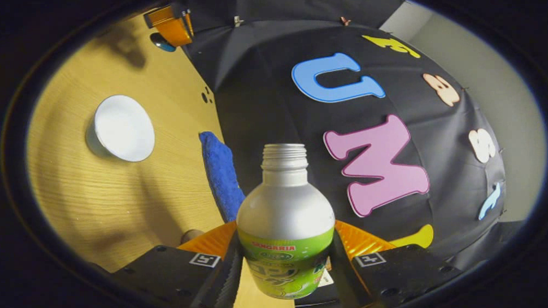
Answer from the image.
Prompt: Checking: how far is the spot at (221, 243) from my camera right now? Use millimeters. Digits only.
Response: 102

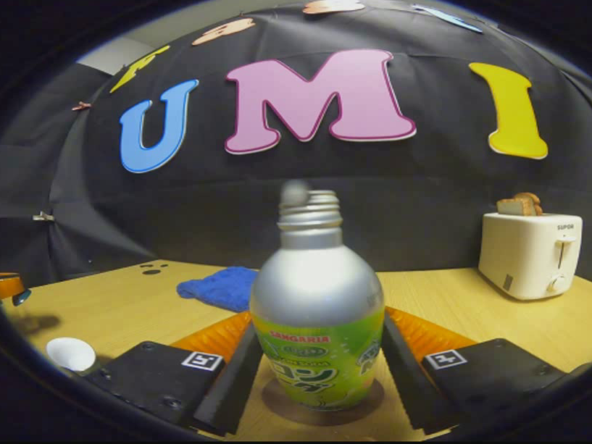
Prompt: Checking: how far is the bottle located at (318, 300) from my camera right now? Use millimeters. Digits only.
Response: 86

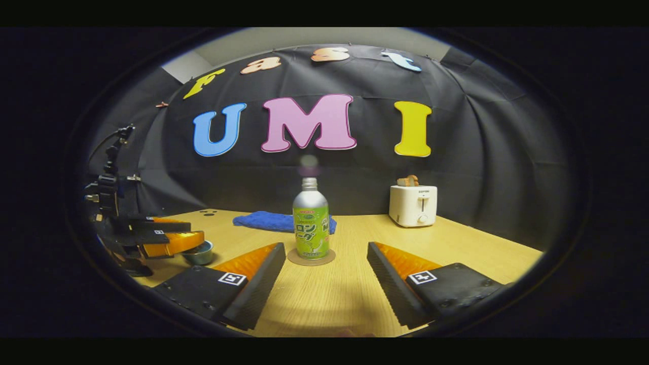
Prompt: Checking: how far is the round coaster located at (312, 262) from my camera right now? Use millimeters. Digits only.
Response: 276

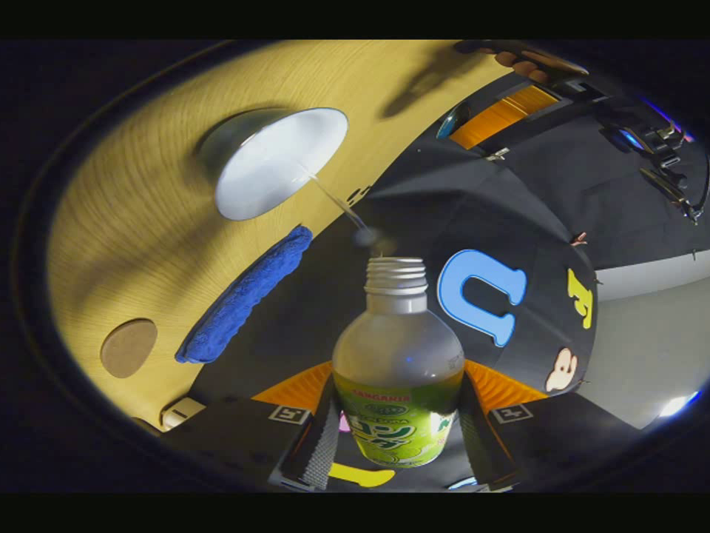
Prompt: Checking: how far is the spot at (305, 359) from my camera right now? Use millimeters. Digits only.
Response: 462

